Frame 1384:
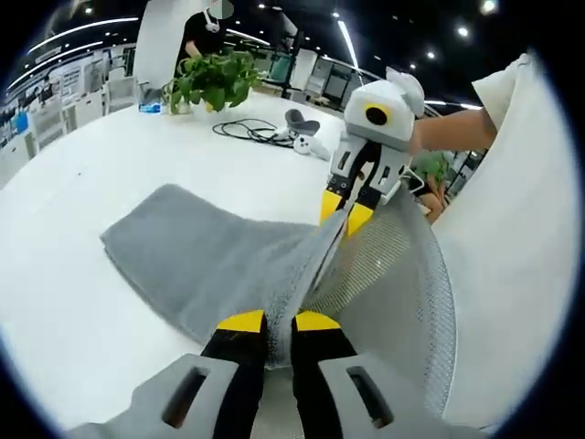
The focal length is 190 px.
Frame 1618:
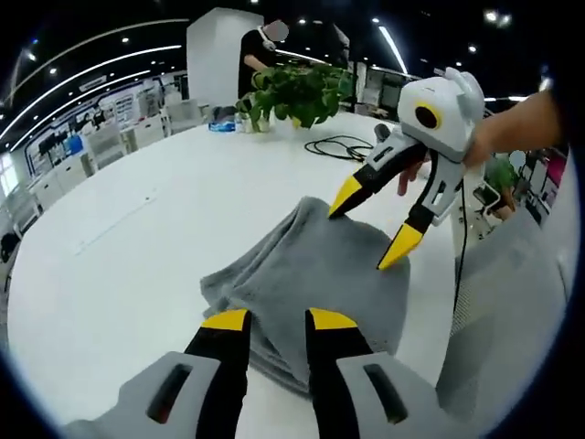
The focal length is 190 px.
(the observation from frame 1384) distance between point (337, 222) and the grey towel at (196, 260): 189 mm.
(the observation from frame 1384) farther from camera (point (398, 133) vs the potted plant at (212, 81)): The potted plant at (212, 81).
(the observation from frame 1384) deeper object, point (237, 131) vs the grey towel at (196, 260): Point (237, 131).
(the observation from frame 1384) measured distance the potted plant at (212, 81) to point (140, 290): 676 mm.
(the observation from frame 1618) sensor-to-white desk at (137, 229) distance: 289 mm.
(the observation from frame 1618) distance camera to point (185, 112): 2114 mm.
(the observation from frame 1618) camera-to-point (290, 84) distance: 512 mm.
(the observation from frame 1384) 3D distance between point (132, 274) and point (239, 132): 592 mm.
